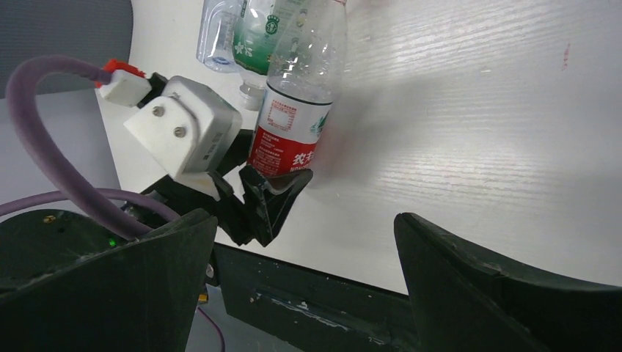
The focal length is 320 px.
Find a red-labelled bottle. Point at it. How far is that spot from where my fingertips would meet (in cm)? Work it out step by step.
Where the fingertips would meet: pixel (303, 213), depth ≈ 14.9 cm
Red-labelled bottle: pixel (307, 60), depth ≈ 27.0 cm
Forward = object depth − fingertip depth = 27.0 − 14.9 = 12.1 cm
Right of the fingertips ≈ 0.2 cm
Down from the fingertips ≈ -11.6 cm
Distance = √(forward² + right² + down²) = √(12.1² + 0.2² + (-11.6)²) = 16.8 cm
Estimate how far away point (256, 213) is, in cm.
24.2
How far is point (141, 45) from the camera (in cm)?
51.8
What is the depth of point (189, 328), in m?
0.121
